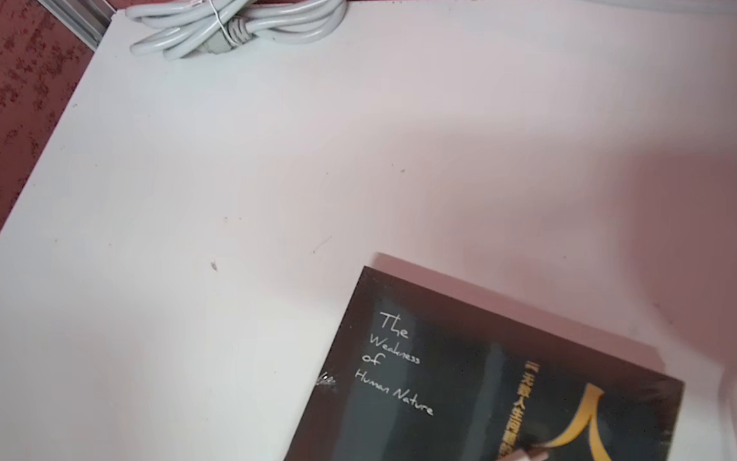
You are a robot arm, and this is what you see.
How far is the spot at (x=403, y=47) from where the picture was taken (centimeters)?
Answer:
29.5 centimetres
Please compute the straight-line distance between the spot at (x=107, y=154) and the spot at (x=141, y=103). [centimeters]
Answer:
4.7 centimetres
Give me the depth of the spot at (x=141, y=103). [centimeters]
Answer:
36.6 centimetres
